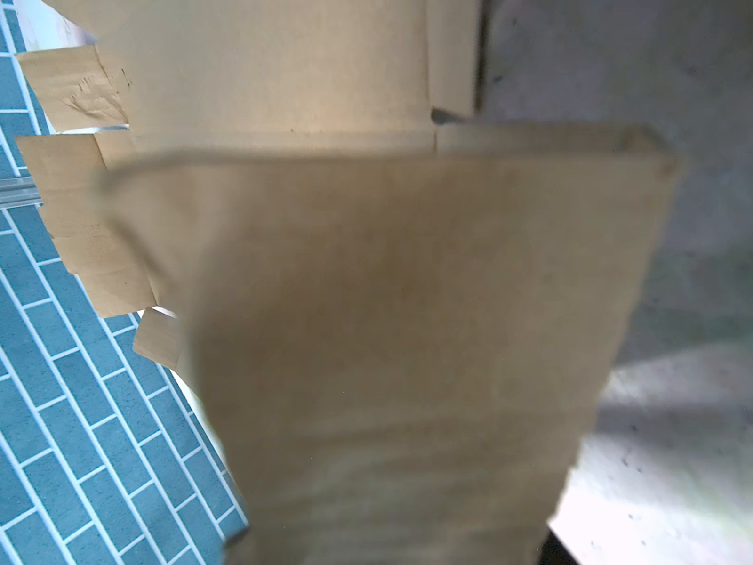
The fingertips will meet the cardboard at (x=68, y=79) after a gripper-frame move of 26.7 cm to the left, 11.8 cm up and 25.4 cm forward.
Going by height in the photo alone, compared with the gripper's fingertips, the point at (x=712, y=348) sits higher.
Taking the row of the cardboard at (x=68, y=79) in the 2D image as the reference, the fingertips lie below it.
